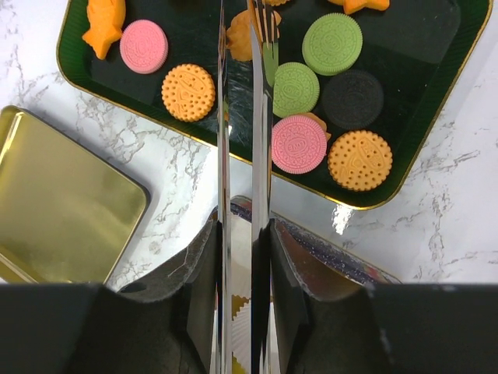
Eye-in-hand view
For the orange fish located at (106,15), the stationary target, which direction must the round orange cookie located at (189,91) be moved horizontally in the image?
left
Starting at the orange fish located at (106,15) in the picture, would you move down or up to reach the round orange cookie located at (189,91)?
down
